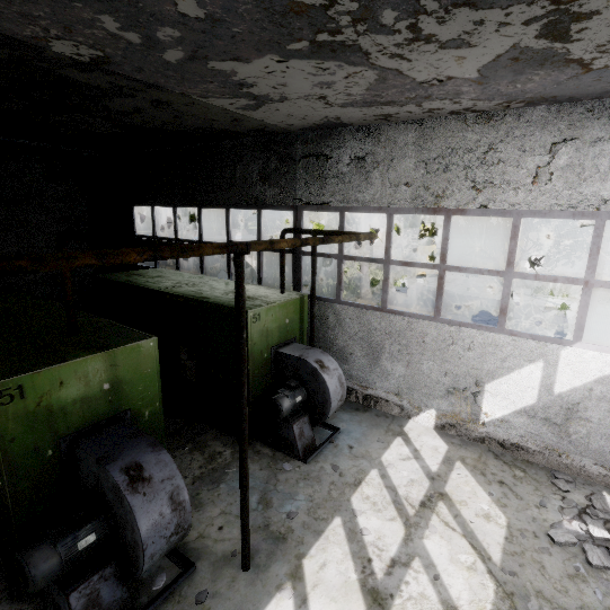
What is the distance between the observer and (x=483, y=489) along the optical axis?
6.59 meters

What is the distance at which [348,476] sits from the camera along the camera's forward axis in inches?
275

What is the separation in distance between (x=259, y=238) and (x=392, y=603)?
8.68m

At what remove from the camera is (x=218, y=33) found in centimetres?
419

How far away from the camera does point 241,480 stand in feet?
15.8

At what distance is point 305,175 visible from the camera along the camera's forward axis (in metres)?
9.27

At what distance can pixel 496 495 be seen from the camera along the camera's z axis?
646cm

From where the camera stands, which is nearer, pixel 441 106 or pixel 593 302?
pixel 441 106

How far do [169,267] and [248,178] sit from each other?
41.5ft

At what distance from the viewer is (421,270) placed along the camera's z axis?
28745 mm

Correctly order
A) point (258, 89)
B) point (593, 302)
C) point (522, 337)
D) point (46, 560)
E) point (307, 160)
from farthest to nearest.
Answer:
1. point (593, 302)
2. point (307, 160)
3. point (522, 337)
4. point (258, 89)
5. point (46, 560)

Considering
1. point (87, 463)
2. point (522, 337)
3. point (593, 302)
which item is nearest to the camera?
point (87, 463)

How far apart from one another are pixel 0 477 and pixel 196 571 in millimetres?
2753

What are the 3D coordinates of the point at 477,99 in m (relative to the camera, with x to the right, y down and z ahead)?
(2.99, -3.55, 5.96)

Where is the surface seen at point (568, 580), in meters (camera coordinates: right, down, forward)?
(3.72, 3.86, 4.94)

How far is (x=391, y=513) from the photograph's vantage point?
6112 mm

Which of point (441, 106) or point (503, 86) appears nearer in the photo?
point (503, 86)

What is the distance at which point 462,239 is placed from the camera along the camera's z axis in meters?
10.6

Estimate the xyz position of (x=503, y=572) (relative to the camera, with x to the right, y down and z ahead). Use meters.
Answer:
(2.84, 3.80, 5.06)

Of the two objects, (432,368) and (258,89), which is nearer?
(258,89)

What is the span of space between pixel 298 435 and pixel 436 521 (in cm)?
290

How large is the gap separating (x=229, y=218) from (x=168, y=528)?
8.66 m

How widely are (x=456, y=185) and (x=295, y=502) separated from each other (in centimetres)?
677
